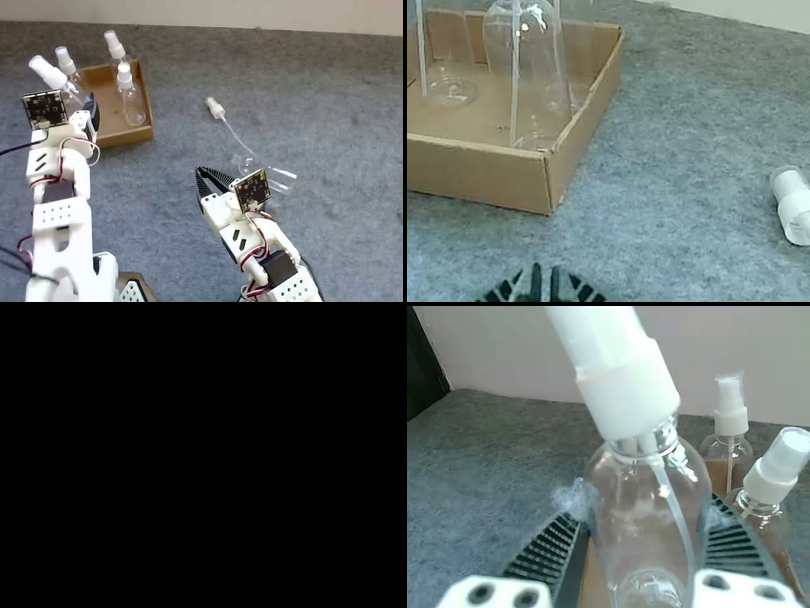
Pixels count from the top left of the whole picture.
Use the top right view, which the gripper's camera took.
### which is deeper the spot at (707, 48) or the spot at (583, 113)
Answer in a sentence.
The spot at (707, 48) is farther.

### Which is at a greater distance from the camera, the box at (426, 166) or the spot at (664, 129)? Answer in a sentence.
The spot at (664, 129) lies farther out.

### the depth at the spot at (589, 29)? Tell me briefly.
Looks like 14.4 inches.

### In this picture, how far from the camera is the spot at (452, 210)? Tell me briefly.
11.5 inches from the camera.

